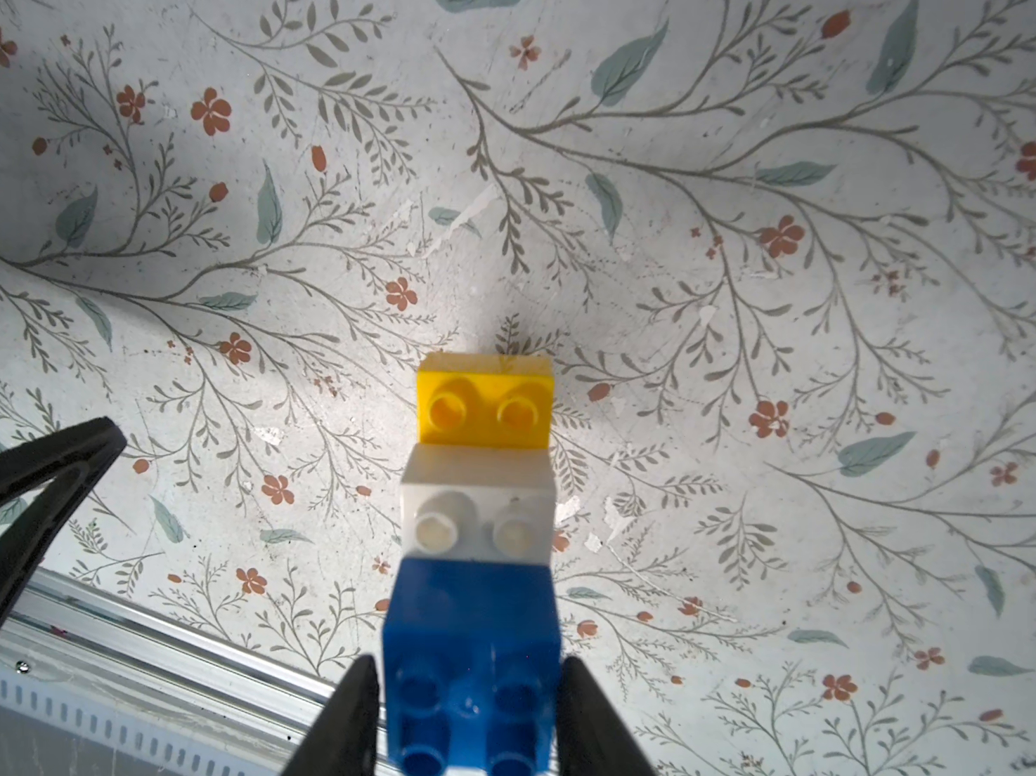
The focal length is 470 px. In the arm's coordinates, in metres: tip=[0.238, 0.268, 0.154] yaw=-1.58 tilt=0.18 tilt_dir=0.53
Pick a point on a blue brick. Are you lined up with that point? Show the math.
Blue brick: at (462, 700)
Going straight down, the gripper lands at: (475, 682)
Error right in the picture ~ -0.002 m
Error up in the picture ~ 0.004 m
Picture right, in the arm's axes = (cos(yaw), sin(yaw)) = (cos(-1.58), sin(-1.58)) = (-0.009, -1.000)
Picture up, in the arm's axes = (-sin(yaw), cos(yaw)) = (1.000, -0.009)
Move = error right * picture right + error up * picture up = -0.002 * (-0.009, -1.000) + 0.004 * (1.000, -0.009) = (0.004, 0.002) m
New position = tip + move = (0.238, 0.268) + (0.004, 0.002) = (0.242, 0.270) m
Distance to move = sqrt(0.004**2 + 0.002**2) = 0.004 m
Lined up (within 0.02 m)? 0.004 < 0.02, so yes
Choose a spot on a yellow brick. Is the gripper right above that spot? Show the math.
Yellow brick: at (486, 396)
Going straight down, the gripper lands at: (475, 682)
Error right in the picture ~ -0.001 m
Error up in the picture ~ 0.045 m
Picture right, in the arm's axes = (cos(yaw), sin(yaw)) = (cos(-1.58), sin(-1.58)) = (-0.009, -1.000)
Picture up, in the arm's axes = (-sin(yaw), cos(yaw)) = (1.000, -0.009)
Move = error right * picture right + error up * picture up = -0.001 * (-0.009, -1.000) + 0.045 * (1.000, -0.009) = (0.045, 0.001) m
New position = tip + move = (0.238, 0.268) + (0.045, 0.001) = (0.283, 0.269) m
Distance to move = sqrt(0.045**2 + 0.001**2) = 0.045 m
Lined up (within 0.02 m)? 0.045 >= 0.02, so no
